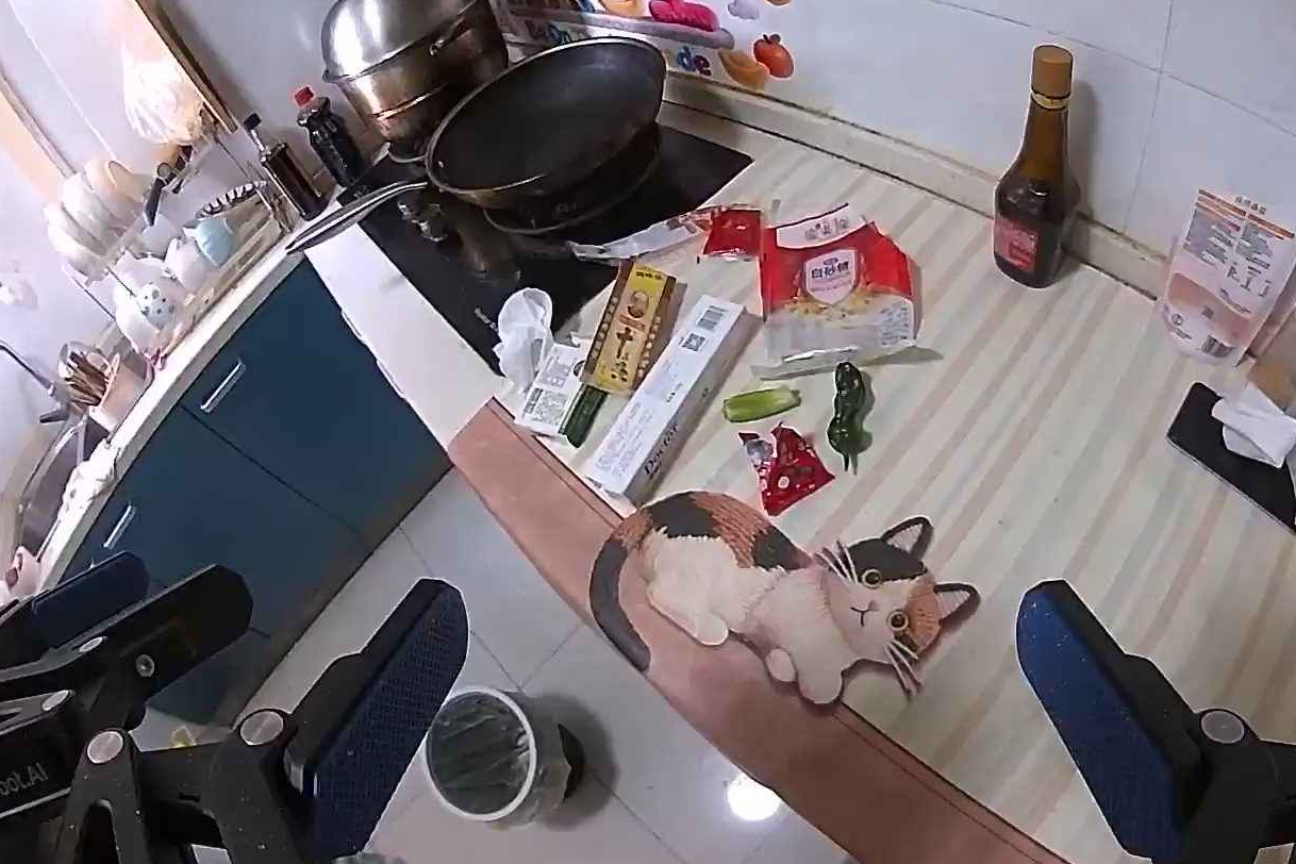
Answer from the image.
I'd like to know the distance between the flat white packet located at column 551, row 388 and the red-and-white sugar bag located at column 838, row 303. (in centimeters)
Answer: approximately 29.3cm
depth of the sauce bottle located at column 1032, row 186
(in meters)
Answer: approximately 0.521m
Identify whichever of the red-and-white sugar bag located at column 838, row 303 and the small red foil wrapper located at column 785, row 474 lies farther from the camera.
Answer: the red-and-white sugar bag
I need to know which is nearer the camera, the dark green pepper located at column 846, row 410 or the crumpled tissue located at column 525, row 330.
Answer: the dark green pepper
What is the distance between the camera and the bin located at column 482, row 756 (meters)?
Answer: approximately 1.078m
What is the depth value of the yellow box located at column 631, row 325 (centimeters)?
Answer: approximately 64.5cm
